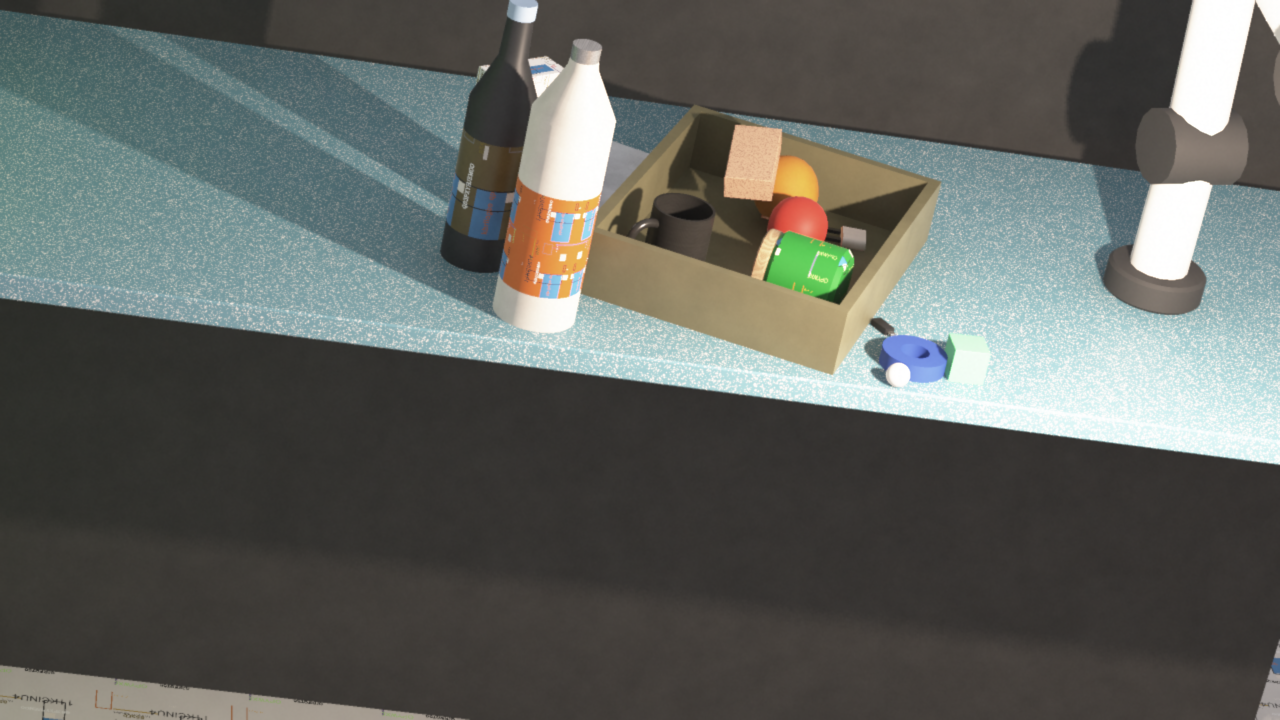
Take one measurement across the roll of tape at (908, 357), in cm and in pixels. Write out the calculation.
Actual size: about 7.0 cm
Edges: (881, 351), (945, 367)
Size in the image = sqrt((945 - 881)^2 + (367 - 351)^2) = 66 px
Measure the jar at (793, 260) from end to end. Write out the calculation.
Actual size: about 10.3 cm
Edges: (758, 249), (850, 279)
Size in the image = sqrt((850 - 758)^2 + (279 - 249)^2) = 97 px
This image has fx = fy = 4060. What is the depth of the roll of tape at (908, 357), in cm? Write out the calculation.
Depth = focal length * actual size / size in the image = 4060 * 7.0 / 66 = 430.6 cm
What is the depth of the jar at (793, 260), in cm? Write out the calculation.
Depth = focal length * actual size / size in the image = 4060 * 10.3 / 97 = 431.1 cm
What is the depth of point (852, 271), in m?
4.39
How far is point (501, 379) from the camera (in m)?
5.07
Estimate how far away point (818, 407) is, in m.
5.13
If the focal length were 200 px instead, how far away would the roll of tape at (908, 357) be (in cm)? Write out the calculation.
Depth = focal length * actual size / size in the image = 200 * 7.0 / 66 = 21.2 cm
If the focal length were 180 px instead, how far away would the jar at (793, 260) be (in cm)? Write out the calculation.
Depth = focal length * actual size / size in the image = 180 * 10.3 / 97 = 19.1 cm
